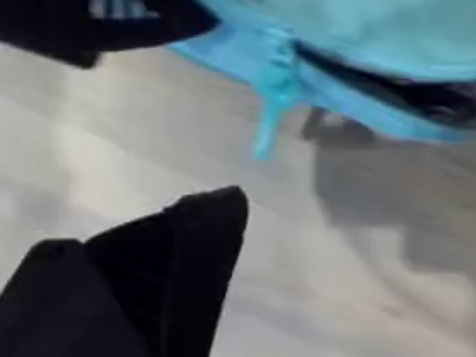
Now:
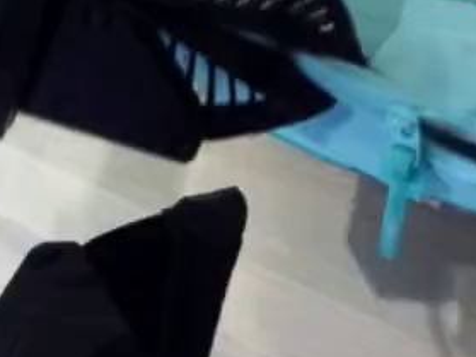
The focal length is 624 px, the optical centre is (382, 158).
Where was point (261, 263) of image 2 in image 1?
[149, 158]
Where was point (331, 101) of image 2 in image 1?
[216, 21]
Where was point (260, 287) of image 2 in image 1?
[148, 180]
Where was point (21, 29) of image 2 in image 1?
out of view
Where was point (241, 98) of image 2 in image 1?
[135, 15]
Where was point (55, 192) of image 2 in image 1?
out of view
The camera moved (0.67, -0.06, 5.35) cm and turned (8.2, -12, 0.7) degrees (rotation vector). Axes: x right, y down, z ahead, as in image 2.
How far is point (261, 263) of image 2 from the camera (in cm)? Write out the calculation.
Match in image 1: (149, 158)
Lens distortion: small
With the camera's turn undone = (149, 158) rotated by (-8.2, 12, -0.7) degrees = (288, 248)
Parallax in x = 288 - 261 = 27 px
Pixels from centre = 288 - 382 = -94 px
Depth = (focal length * move right - pixels from centre * move ahead) / parallax = (624 * 0.67 - (-94) * 5.35) / 27 = (418.08 - (-502.9)) / 27 = 920.98 / 27 = 34.1 cm
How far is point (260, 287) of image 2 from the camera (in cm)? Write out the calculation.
Match in image 1: (148, 180)
Lens distortion: small
With the camera's turn undone = (148, 180) rotated by (-8.2, 12, -0.7) degrees = (287, 269)
Parallax in x = 287 - 260 = 27 px
Pixels from centre = 287 - 382 = -95 px
Depth = (focal length * move right - pixels from centre * move ahead) / parallax = (624 * 0.67 - (-95) * 5.35) / 27 = (418.08 - (-508.25)) / 27 = 926.33 / 27 = 34.3 cm
